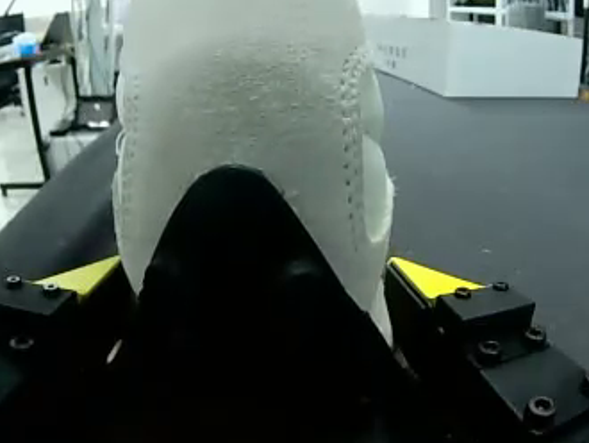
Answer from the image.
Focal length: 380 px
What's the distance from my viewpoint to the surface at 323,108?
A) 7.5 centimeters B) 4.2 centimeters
A
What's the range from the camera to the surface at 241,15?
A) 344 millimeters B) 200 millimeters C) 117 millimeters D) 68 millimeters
D
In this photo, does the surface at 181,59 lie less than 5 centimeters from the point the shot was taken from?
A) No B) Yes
A
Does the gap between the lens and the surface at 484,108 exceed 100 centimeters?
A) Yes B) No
B
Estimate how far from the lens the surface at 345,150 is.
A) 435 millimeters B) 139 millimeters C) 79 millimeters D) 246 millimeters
C
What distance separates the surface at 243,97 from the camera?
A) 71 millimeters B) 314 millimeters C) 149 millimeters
A
